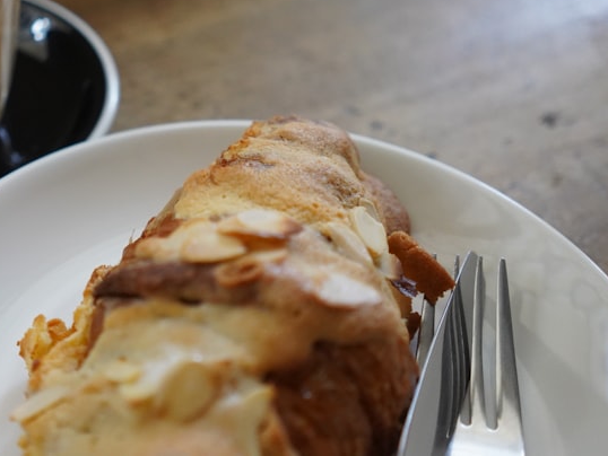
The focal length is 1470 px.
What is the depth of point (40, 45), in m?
0.55
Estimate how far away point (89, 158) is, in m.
0.46
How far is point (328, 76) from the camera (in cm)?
55.7
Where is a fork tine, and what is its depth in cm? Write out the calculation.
Pixel: (477, 350)
Opposite edges: (475, 420), (479, 257)
Apparent size = √((479 - 475)² + (420 - 257)²) = 163 px
True size ≈ 4.5 cm
Depth = focal length · true size / apparent size = 1470 · 4.5 / 163 = 40.6 cm
